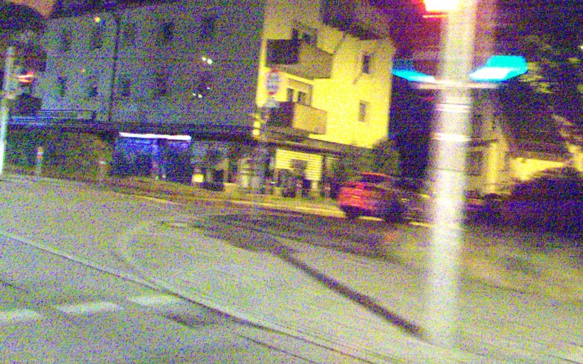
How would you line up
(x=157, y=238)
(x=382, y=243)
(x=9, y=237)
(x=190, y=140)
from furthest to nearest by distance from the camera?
(x=190, y=140) → (x=382, y=243) → (x=157, y=238) → (x=9, y=237)

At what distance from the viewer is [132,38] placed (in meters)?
32.6

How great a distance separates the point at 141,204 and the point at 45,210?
9.25 feet

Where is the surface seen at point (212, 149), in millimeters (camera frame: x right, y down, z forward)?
(-3682, -1545, 28696)

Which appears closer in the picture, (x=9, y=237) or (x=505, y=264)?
(x=505, y=264)

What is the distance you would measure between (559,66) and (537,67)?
184 centimetres

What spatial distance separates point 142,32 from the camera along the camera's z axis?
31.8 metres

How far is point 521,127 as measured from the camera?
114ft

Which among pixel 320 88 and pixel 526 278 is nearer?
pixel 526 278

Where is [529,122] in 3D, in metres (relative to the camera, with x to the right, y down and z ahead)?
(15.75, -3.80, 35.42)

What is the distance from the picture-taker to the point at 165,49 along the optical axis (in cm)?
3036

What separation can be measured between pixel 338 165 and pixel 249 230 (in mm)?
16428

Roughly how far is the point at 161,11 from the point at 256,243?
24.0 metres

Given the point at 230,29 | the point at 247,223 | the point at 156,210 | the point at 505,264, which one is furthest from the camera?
the point at 230,29

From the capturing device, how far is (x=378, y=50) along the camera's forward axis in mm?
32505

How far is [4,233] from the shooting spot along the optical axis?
28.8ft

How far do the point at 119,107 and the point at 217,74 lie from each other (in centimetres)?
763

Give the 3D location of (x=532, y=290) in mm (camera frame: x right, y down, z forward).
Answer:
(3337, 1476, 7466)

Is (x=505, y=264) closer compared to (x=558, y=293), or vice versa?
(x=558, y=293)

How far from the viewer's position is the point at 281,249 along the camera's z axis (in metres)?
9.11

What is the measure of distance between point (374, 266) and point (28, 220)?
18.5 feet

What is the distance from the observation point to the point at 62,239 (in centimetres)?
866

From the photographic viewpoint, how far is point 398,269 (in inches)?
325
